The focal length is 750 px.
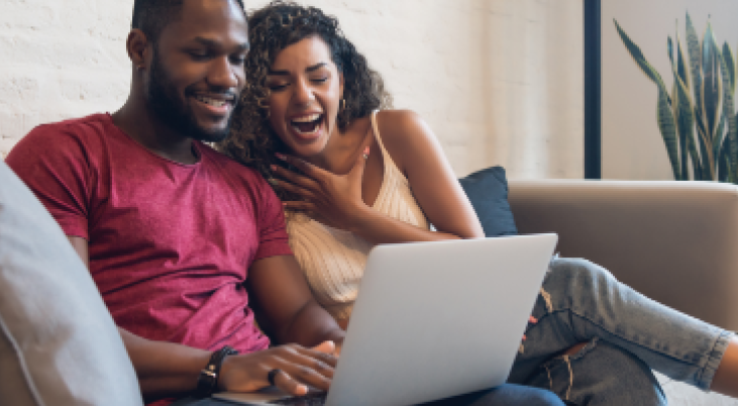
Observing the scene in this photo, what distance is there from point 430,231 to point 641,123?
5.70 ft

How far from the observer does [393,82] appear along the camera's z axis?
2.30 metres

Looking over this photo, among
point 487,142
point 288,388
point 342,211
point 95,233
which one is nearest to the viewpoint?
point 288,388

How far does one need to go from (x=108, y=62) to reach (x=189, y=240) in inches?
22.7

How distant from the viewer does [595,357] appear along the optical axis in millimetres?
1350

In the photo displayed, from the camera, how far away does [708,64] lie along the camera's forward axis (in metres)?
2.48

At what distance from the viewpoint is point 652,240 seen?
188cm

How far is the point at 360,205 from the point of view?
1516 mm

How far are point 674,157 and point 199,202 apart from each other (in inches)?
74.4

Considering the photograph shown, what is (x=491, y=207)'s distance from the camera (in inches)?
75.6

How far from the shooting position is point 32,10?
56.7 inches

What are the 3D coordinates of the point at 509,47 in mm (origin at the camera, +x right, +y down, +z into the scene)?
(519, -573, 2793)

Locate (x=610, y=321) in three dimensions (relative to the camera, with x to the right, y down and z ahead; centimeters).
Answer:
(43, 21, 133)

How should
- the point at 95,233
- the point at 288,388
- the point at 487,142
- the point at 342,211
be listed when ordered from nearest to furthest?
1. the point at 288,388
2. the point at 95,233
3. the point at 342,211
4. the point at 487,142

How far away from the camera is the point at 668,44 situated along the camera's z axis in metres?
2.59

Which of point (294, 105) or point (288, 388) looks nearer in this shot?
point (288, 388)

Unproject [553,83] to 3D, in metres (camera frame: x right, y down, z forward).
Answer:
(0.73, -0.47, 2.99)

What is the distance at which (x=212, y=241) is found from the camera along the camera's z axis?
1250mm

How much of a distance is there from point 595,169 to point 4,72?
2315 millimetres

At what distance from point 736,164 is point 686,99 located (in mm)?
273

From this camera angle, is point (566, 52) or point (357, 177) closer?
point (357, 177)

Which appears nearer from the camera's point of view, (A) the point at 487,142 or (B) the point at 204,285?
(B) the point at 204,285

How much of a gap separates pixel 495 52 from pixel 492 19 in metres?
0.11
